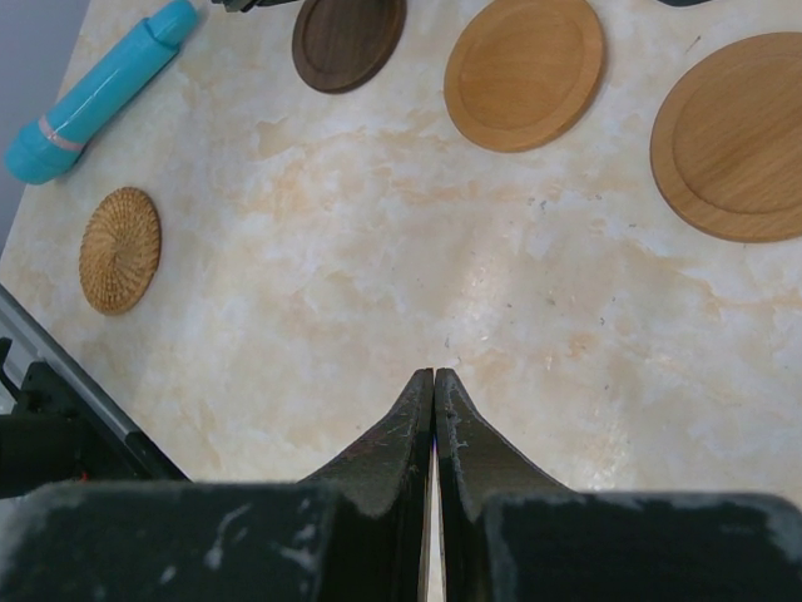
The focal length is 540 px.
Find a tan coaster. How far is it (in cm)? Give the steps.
Pixel: (123, 232)
Edge pixels: (119, 190), (119, 314)
Size in the image = 314 - 190 = 124 px
Physical size: about 10.6 cm
Distance from the camera = focal length * physical size / size in the image = 540 * 10.6 / 124 = 46.2 cm
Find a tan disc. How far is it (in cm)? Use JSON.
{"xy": [776, 118], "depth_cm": 22.5}
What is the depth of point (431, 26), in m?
0.324
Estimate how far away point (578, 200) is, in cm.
26.9
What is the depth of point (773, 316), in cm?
22.3
